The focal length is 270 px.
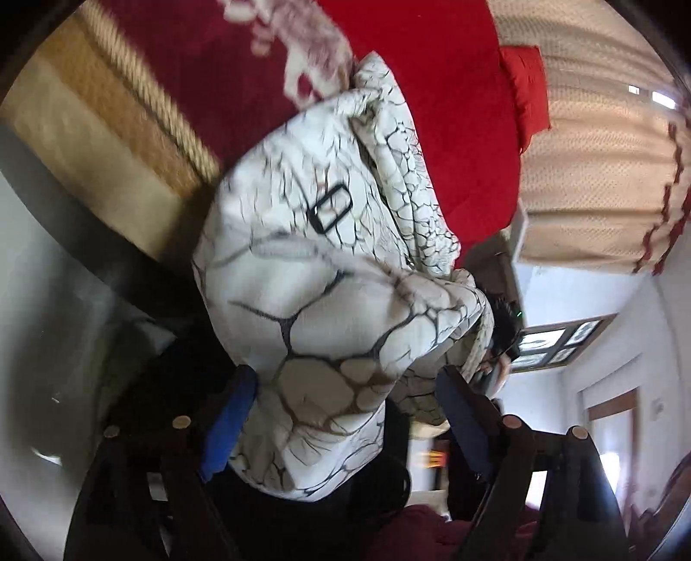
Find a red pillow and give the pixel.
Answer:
(524,86)

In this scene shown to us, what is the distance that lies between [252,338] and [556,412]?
5.312 meters

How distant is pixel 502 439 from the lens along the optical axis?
0.061 meters

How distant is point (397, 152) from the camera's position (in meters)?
0.257

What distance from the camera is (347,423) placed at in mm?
93

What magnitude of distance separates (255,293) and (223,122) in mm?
89

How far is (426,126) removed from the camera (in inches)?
19.87

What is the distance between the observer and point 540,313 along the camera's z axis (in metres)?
2.098

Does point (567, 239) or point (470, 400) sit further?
point (567, 239)

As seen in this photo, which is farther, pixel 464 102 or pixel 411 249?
pixel 464 102

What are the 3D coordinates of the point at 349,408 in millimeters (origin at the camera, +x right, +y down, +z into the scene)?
(2, 42, 92)

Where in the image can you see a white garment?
(311, 276)

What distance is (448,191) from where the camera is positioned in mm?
644

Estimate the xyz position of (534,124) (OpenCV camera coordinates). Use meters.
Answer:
(0.614, -0.557, 0.548)

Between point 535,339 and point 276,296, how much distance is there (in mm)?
3417

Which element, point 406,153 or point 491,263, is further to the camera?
point 491,263

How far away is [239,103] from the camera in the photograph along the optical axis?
10.2 centimetres

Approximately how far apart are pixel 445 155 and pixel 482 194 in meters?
0.207

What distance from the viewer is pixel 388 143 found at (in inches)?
9.58
